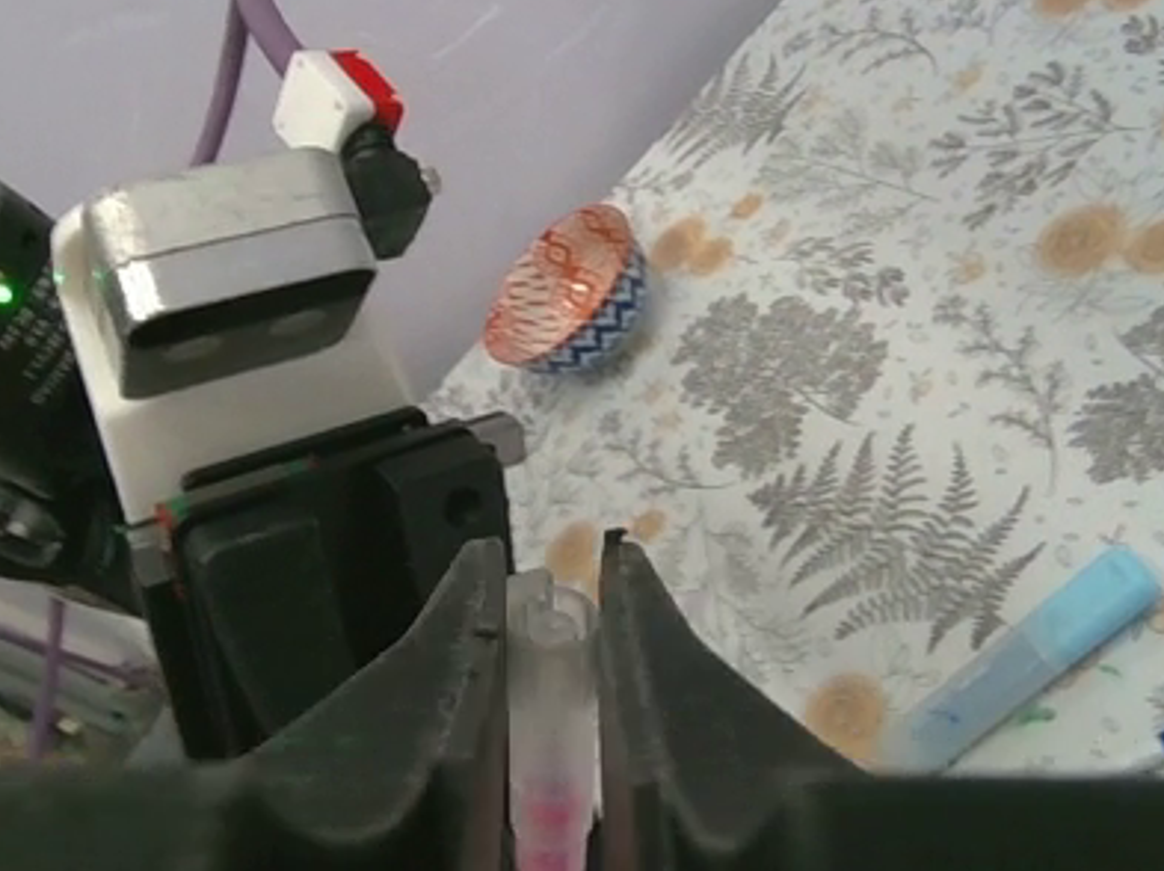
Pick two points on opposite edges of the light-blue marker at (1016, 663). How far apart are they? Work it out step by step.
Physical size ≈ 2.5 cm
Opposite edges: (995, 637), (1041, 694)
Size in the image = √((1041 − 995)² + (694 − 637)²) = 73 px
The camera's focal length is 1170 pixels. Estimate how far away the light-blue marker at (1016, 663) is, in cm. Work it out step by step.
Depth = focal length × physical size / size in the image = 1170 × 2.5 / 73 = 40.1 cm
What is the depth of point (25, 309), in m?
0.248
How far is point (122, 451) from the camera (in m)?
0.208
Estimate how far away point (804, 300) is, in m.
0.623
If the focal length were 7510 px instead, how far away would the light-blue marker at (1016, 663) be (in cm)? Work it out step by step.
Depth = focal length × physical size / size in the image = 7510 × 2.5 / 73 = 257.2 cm
